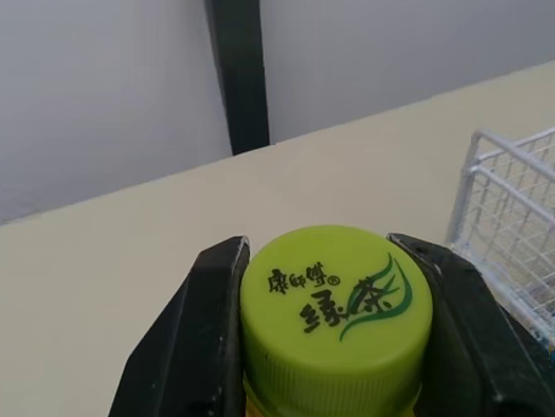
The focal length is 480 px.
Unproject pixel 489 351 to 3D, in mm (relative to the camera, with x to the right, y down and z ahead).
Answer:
(27, 18, 61)

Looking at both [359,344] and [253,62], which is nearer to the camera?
[359,344]

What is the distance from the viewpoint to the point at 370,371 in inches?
2.58

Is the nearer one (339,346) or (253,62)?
(339,346)

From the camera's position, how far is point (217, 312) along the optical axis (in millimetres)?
68

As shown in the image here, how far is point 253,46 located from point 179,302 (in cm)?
65.1

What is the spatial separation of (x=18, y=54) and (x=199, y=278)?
60.8 centimetres

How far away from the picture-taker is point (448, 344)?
0.067 m

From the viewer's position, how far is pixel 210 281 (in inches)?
2.98

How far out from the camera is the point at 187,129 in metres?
0.727

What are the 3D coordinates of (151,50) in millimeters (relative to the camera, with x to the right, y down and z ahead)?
(-166, -209, 636)

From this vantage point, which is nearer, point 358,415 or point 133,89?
point 358,415

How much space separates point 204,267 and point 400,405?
3.7cm

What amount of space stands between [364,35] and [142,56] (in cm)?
35.2

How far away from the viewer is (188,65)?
0.671 meters

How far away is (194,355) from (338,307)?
0.023 m

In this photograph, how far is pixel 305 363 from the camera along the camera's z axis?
6.6 centimetres

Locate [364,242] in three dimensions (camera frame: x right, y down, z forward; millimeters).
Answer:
(15, 6, 84)

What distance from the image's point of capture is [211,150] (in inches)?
30.15

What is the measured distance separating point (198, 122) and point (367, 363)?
2.271 feet

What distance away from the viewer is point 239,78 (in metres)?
0.698
